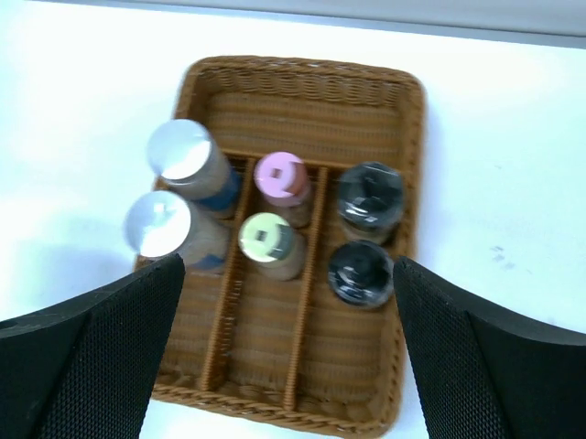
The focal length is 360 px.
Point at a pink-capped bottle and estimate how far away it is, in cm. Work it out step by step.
Position in the image: (281, 178)
Endpoints: (268, 201), (307, 176)
Span in the image = sqrt((307 - 268)^2 + (201 - 176)^2) = 46 px
True span ≈ 4.6 cm
Distance from the camera = focal length * true span / span in the image = 360 * 4.6 / 46 = 36.0 cm
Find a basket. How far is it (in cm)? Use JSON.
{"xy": [263, 349], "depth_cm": 40.7}
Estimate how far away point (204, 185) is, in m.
0.331
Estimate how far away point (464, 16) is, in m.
0.470
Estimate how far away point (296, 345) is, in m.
0.353
